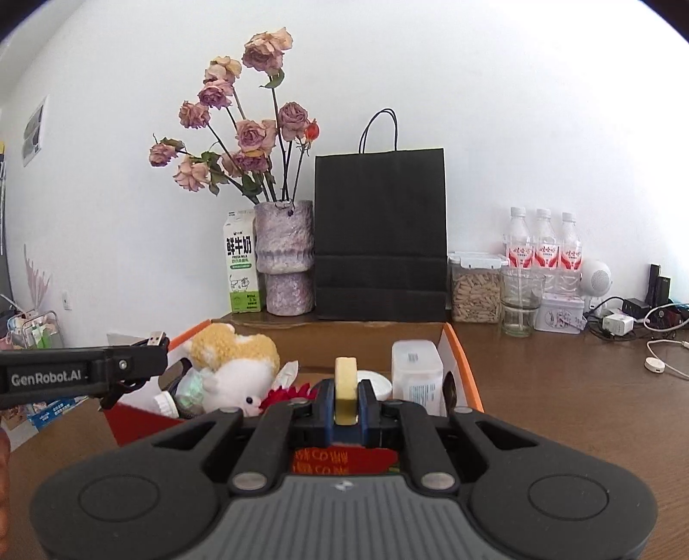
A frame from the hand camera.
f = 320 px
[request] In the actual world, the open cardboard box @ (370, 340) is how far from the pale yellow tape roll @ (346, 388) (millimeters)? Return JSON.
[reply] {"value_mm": 276}
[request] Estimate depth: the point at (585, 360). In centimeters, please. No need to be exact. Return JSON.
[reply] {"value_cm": 39}
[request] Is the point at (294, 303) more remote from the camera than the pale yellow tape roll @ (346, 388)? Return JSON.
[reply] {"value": true}
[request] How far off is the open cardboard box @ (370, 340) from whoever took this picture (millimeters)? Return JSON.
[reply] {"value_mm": 395}
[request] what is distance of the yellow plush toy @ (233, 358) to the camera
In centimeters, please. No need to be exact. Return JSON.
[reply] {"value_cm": 31}
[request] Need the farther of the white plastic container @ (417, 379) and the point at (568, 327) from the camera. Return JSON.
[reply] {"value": "point at (568, 327)"}
